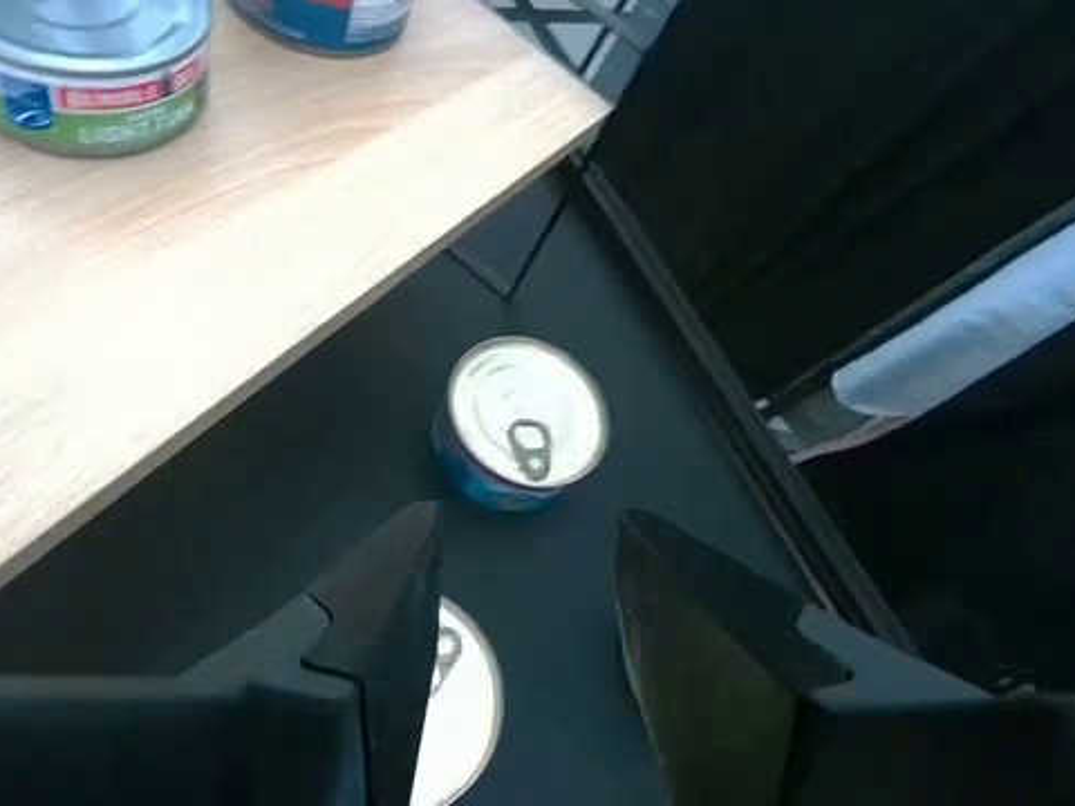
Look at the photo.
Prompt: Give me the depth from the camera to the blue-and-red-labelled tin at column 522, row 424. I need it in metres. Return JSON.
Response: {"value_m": 0.364}

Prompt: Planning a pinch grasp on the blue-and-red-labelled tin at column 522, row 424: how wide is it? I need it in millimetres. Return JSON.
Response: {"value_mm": 91}

